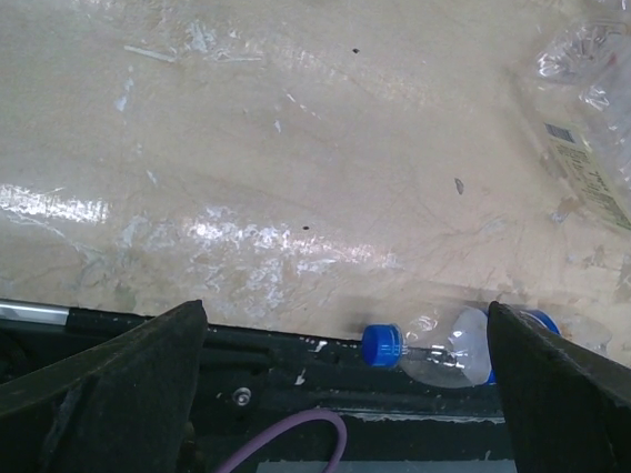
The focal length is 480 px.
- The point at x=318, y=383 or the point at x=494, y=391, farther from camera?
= point at x=494, y=391
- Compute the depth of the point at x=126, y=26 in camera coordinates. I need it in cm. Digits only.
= 26.8
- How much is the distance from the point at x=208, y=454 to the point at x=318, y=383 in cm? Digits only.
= 9.5
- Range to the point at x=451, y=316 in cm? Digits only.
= 38.5
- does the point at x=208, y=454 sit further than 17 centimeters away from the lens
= Yes.
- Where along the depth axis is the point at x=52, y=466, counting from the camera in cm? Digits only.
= 7.9
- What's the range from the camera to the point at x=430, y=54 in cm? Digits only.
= 31.8
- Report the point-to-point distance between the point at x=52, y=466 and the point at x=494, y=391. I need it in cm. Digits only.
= 43.2
